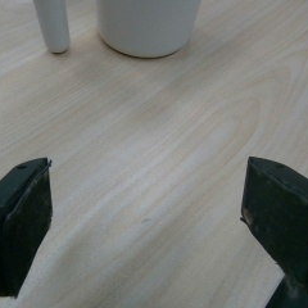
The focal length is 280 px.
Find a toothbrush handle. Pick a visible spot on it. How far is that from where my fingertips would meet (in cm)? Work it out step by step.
Where the fingertips would meet: pixel (149, 172), depth ≈ 11.4 cm
Toothbrush handle: pixel (53, 26), depth ≈ 17.5 cm
Ahead = object depth - fingertip depth = 17.5 - 11.4 = 6.1 cm
Right of the fingertips ≈ -5.5 cm
Down from the fingertips ≈ -8.8 cm
Straight-line distance = √(ahead² + right² + down²) = √(6.1² + (-5.5)² + (-8.8)²) = 12.0 cm
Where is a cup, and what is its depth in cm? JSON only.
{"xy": [146, 26], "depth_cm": 17.4}
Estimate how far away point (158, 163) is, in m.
0.147
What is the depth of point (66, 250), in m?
0.120
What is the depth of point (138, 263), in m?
0.118
